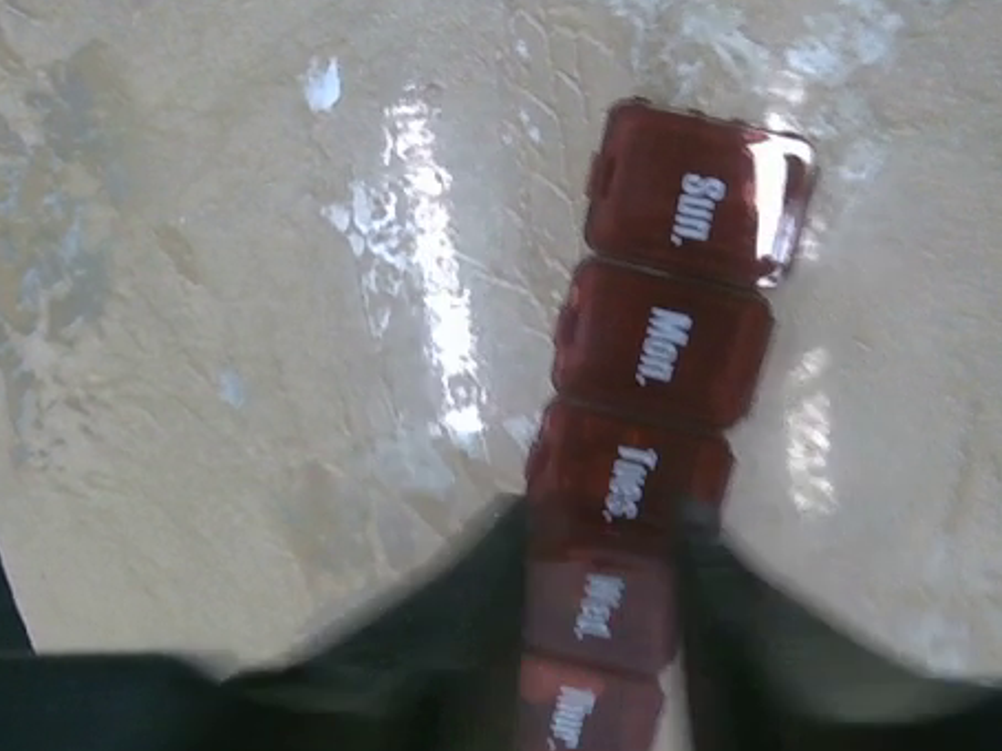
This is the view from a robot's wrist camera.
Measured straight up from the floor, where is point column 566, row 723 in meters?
0.026 m

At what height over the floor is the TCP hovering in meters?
0.047 m

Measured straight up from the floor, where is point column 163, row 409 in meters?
0.000 m

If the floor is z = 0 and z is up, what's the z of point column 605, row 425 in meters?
0.027 m

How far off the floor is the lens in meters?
0.185 m

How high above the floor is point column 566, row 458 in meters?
0.027 m

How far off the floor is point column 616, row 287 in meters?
0.025 m

